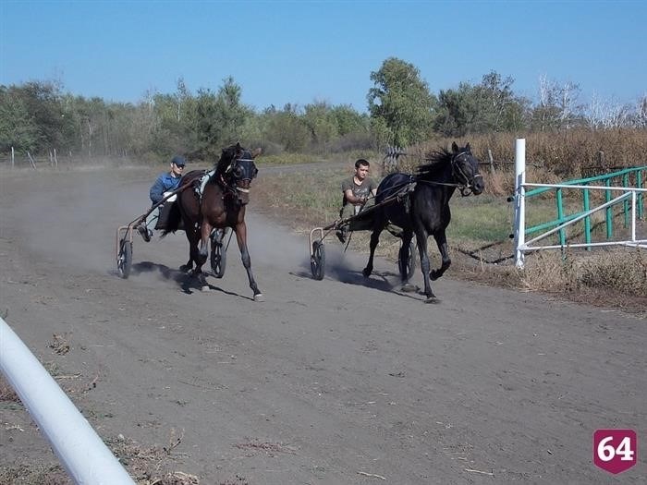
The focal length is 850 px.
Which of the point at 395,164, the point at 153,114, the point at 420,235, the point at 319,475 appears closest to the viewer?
the point at 319,475

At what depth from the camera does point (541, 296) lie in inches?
444

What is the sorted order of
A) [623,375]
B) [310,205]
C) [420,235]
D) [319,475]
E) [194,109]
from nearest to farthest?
[319,475], [623,375], [420,235], [310,205], [194,109]

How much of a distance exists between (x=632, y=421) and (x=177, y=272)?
30.8ft

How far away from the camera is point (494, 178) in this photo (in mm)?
24703

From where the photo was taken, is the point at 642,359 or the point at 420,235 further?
the point at 420,235

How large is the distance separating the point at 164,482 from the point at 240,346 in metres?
3.98

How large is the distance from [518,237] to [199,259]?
4.82m

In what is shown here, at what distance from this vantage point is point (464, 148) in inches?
436

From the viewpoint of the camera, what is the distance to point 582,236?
52.2ft

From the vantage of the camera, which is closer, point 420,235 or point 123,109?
point 420,235

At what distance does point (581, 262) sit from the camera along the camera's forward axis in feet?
38.4

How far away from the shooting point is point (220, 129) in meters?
52.7

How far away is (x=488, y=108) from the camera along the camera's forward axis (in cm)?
4822

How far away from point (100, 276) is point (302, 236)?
21.2 ft

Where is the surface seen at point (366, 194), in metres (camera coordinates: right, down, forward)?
(0.66, -0.74, 13.12)

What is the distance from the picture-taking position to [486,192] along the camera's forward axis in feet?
80.9

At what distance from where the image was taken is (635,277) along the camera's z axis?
35.6 ft

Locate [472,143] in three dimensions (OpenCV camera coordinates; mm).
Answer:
(5344, -3541, 30516)

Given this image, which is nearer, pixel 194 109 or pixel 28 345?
pixel 28 345

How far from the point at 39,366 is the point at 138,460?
2.78 meters

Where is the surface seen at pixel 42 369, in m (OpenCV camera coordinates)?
(-0.74, 0.34, 2.24)

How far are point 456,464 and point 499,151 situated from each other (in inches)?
988
